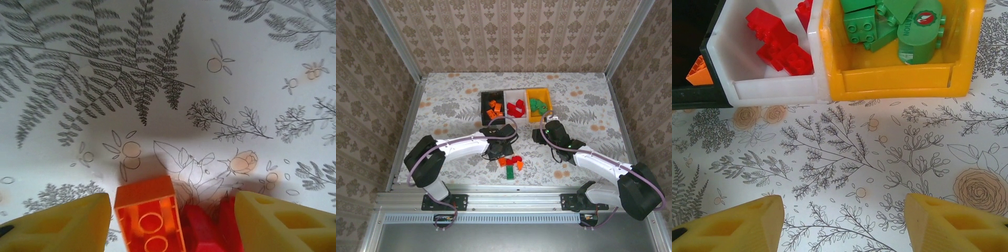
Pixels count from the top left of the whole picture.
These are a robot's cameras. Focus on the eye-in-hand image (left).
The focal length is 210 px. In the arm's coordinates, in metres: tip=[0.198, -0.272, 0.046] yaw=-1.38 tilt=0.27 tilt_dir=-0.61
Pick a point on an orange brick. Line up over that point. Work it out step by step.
Orange brick: at (150, 217)
Where the gripper would land: (166, 181)
Gap right in the image ≈ -0.010 m
Gap up in the image ≈ -0.019 m
Image right, in the arm's axes = (cos(yaw), sin(yaw)) = (cos(-1.38), sin(-1.38)) = (0.190, -0.982)
Image up, in the arm's axes = (-sin(yaw), cos(yaw)) = (0.982, 0.190)
Move = gap right × image right + gap up × image up = -0.010 × (0.190, -0.982) + (-0.019) × (0.982, 0.190) = (-0.021, 0.006) m
Goal = tip + move = (0.198, -0.272) + (-0.021, 0.006) = (0.177, -0.266) m
Distance to move = √((-0.021)² + 0.006²) = 0.022 m
Lined up before the move (within 0.02 m)? 0.022 ≥ 0.02, so no
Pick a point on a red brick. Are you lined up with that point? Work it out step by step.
Red brick: at (202, 228)
Where the gripper would land: (166, 181)
Gap right in the image ≈ 0.020 m
Gap up in the image ≈ -0.031 m
Image right, in the arm's axes = (cos(yaw), sin(yaw)) = (cos(-1.38), sin(-1.38)) = (0.190, -0.982)
Image up, in the arm's axes = (-sin(yaw), cos(yaw)) = (0.982, 0.190)
Move = gap right × image right + gap up × image up = 0.020 × (0.190, -0.982) + (-0.031) × (0.982, 0.190) = (-0.027, -0.026) m
Goal = tip + move = (0.198, -0.272) + (-0.027, -0.026) = (0.171, -0.298) m
Distance to move = √((-0.027)² + (-0.026)²) = 0.037 m
Lined up (within 0.02 m)? 0.037 ≥ 0.02, so no
